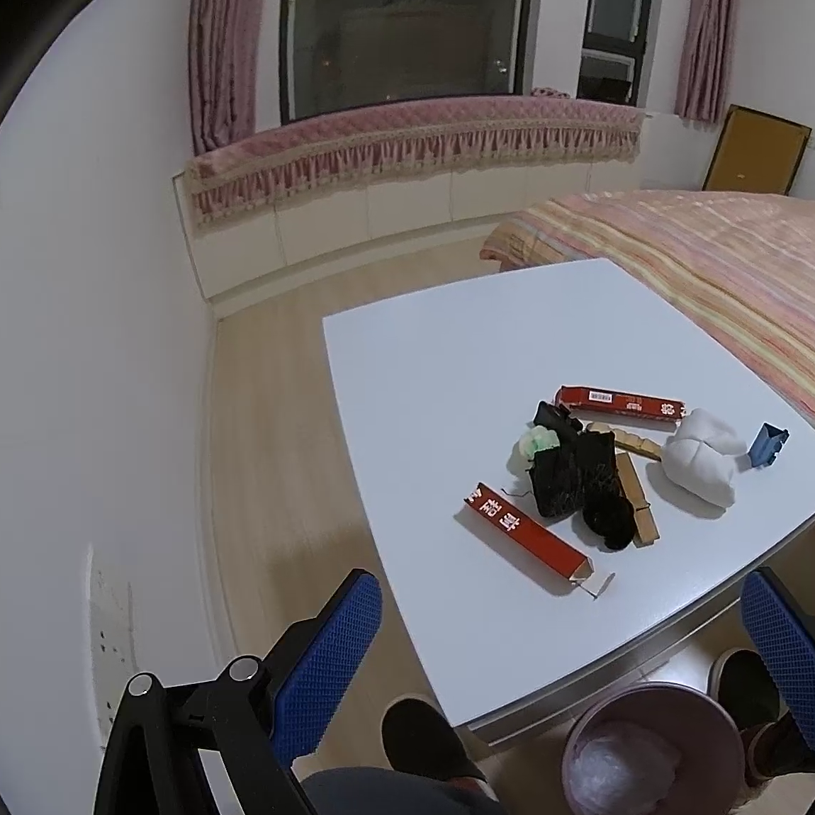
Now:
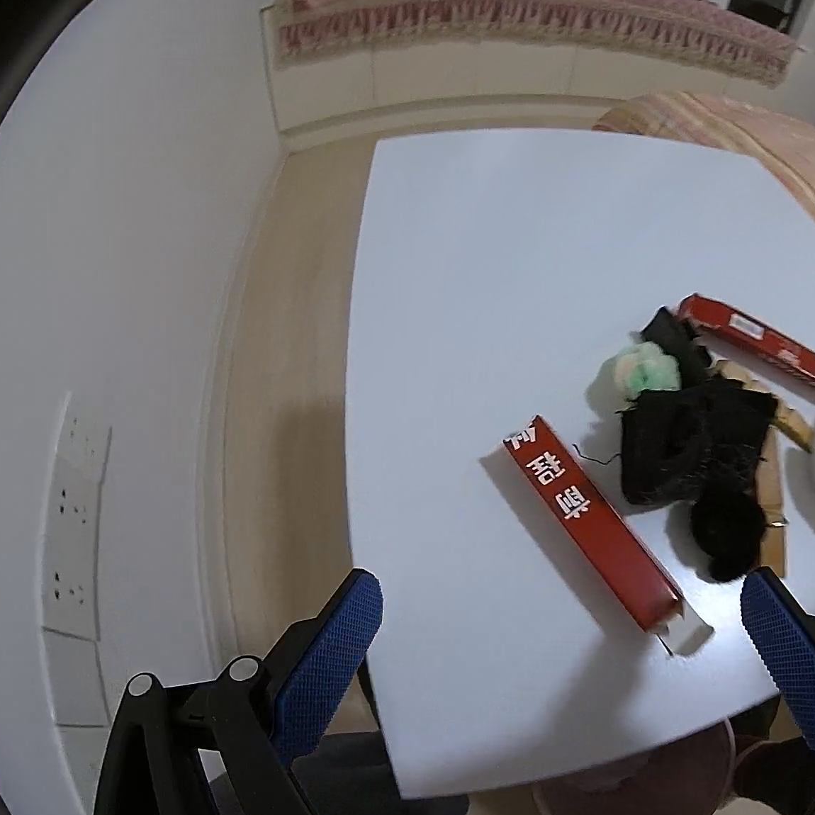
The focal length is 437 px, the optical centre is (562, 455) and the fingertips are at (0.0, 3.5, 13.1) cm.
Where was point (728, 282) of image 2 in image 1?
[591, 365]
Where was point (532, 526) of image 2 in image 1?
[491, 544]
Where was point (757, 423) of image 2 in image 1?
[605, 451]
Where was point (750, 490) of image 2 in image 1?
[618, 491]
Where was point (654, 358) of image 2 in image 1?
[540, 433]
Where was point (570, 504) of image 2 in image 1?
[508, 523]
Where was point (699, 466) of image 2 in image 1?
[577, 484]
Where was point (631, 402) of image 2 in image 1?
[531, 462]
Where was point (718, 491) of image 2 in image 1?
[594, 496]
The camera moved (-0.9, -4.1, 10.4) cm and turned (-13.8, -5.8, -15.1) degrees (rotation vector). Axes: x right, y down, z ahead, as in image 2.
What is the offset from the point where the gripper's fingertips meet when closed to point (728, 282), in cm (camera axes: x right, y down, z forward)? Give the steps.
Same point in image 1: (591, 365)
Lens distortion: too large to triangulate
Depth by eye: about 22.1 cm
Right of the camera: about 9.4 cm
Down from the camera: about -9.8 cm
Offset = (right, down, depth) - fingertips = (9.4, -9.8, 22.1) - (0.0, 3.5, 13.1) = (9.4, -13.3, 9.0) cm
Between the fingers? no
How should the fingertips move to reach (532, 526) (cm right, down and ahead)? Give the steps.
Same point in image 1: (491, 544)
Lens distortion: small
Corrected for the turn = (491, 544) rotated by (13.8, 5.8, 15.1) degrees = (530, 423)
Disparity in y = 423 - 526 = -103 px
Pixels from centre = 423 - 455 = -32 px
Depth = (focal length * move down - pixels from centre * move ahead) / disparity = (437 * (-4.1) - (-32) * 10.4) / (-103) = (-1791.7 - (-332.8)) / (-103) = -1458.9 / (-103) = 14.2 cm
Right of the camera = (x - centre x) * depth / focal length = (532 - 562) * 14.2 / 437 = -1.0 cm
Down from the camera = (y - centre y) * depth / focal length = (526 - 455) * 14.2 / 437 = 2.3 cm
Offset = (right, down, depth) - fingertips = (-1.0, 2.3, 14.2) - (0.0, 3.5, 13.1) = (-1.0, -1.2, 1.1) cm
Between the fingers? maybe
